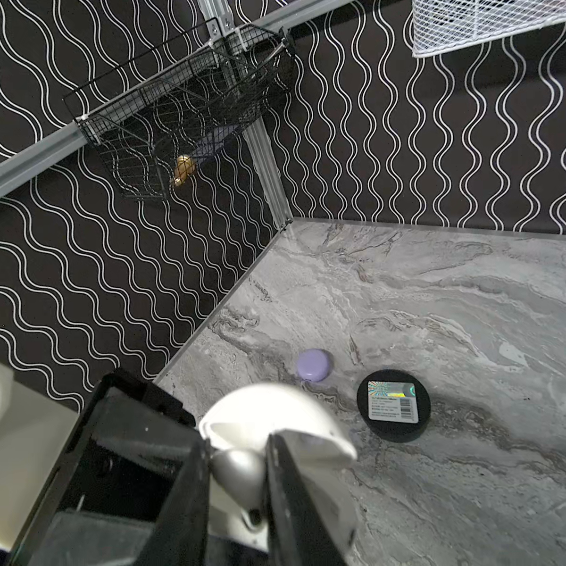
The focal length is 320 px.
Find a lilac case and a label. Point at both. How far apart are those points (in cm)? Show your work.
Lilac case: pixel (314, 365), depth: about 47.5 cm
Label: pixel (394, 412), depth: about 38.0 cm
Offset in the image plane: about 7.9 cm
Depth offset = 47.5 - 38.0 = 9.5 cm
Straight-line distance = sqrt(offset in the image plane^2 + depth offset^2) = sqrt(7.9^2 + 9.5^2) = 12.4 cm
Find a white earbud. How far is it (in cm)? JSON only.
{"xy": [237, 473], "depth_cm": 8.7}
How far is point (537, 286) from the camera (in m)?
0.45
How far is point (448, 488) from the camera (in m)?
0.33
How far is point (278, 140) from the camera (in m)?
0.75
